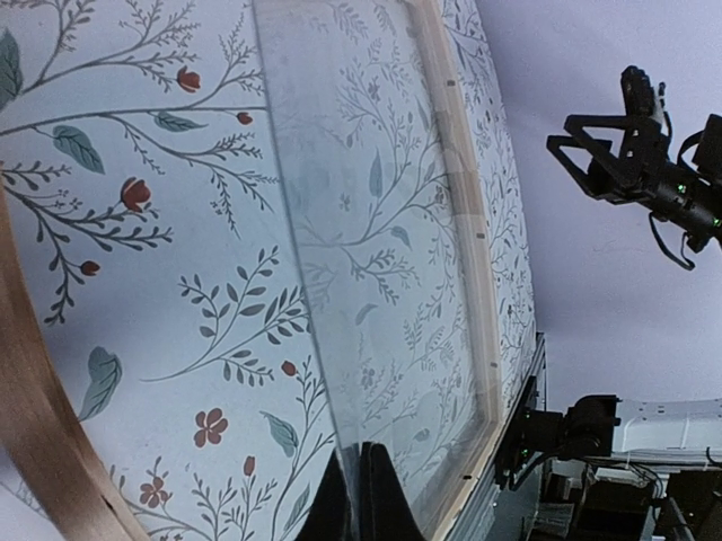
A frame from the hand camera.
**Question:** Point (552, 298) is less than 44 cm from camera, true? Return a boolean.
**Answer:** false

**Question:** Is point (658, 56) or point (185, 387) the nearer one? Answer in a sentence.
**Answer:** Between point (658, 56) and point (185, 387), the one that comes first in depth is point (185, 387).

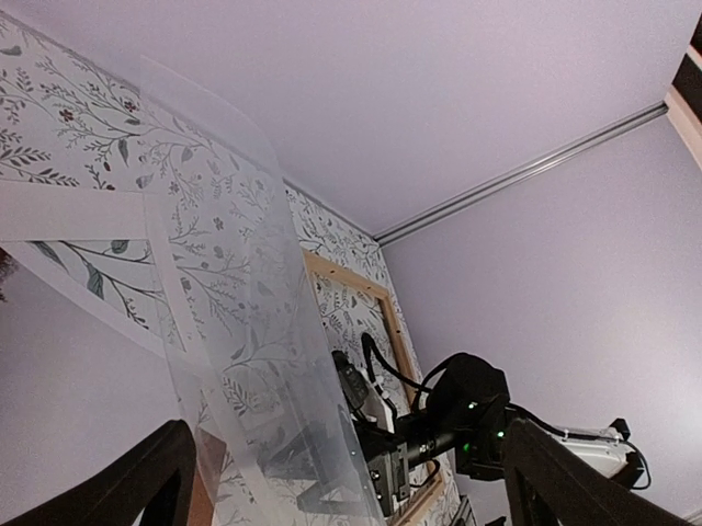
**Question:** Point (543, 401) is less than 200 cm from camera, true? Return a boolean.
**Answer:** true

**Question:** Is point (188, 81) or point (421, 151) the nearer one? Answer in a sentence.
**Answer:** Between point (188, 81) and point (421, 151), the one that comes first in depth is point (188, 81).

